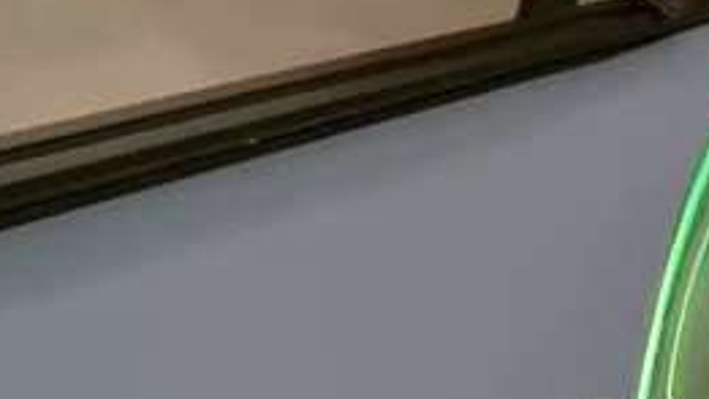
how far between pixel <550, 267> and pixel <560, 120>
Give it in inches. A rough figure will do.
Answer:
~3 inches
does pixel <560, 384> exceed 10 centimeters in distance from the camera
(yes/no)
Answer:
yes
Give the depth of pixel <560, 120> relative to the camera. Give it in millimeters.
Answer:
~365 millimeters
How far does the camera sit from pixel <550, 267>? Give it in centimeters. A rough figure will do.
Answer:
~31 centimeters
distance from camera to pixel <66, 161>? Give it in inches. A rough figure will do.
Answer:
~12 inches
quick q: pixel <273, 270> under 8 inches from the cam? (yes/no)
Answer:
no
